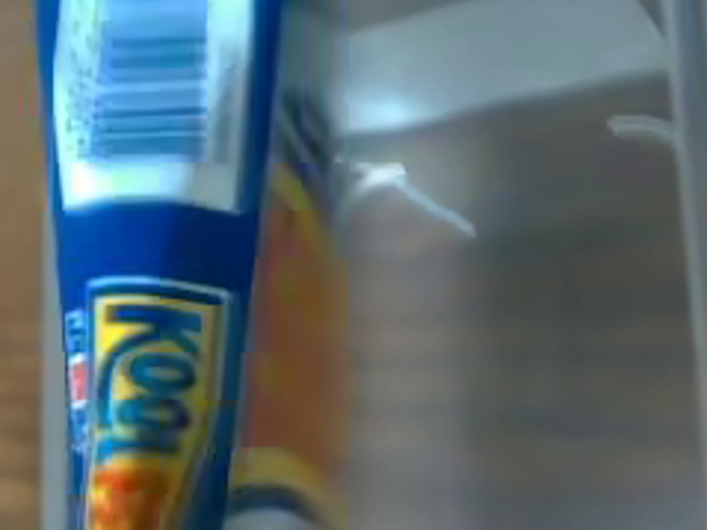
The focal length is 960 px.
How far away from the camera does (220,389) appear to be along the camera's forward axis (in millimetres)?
80

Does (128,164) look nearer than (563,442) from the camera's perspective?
Yes

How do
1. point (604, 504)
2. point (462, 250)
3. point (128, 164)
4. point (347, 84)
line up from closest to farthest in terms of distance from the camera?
point (128, 164)
point (604, 504)
point (462, 250)
point (347, 84)

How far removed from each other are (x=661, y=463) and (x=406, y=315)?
72mm

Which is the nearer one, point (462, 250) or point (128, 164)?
point (128, 164)

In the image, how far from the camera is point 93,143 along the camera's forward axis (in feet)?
0.27

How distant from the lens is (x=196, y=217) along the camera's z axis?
8.2 cm

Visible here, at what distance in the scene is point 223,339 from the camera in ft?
0.27

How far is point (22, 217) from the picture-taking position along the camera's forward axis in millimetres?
351

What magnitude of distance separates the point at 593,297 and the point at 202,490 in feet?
0.59

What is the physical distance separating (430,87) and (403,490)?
109 mm

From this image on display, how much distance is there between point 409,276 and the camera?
27.0 centimetres

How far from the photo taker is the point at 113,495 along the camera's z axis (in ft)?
0.25

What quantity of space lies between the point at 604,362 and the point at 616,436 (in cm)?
1.7

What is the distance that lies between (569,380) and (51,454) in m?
0.18

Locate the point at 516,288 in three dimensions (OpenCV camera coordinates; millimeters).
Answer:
(39, 6, 255)

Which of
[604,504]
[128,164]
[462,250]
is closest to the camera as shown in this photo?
[128,164]

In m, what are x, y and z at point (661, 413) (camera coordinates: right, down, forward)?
(0.068, 0.034, 0.235)

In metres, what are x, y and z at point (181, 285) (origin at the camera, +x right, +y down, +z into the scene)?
(-0.015, 0.002, 0.081)

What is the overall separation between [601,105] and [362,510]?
0.396ft

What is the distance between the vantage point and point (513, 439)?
0.25m

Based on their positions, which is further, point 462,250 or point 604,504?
point 462,250

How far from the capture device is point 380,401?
26.9 cm
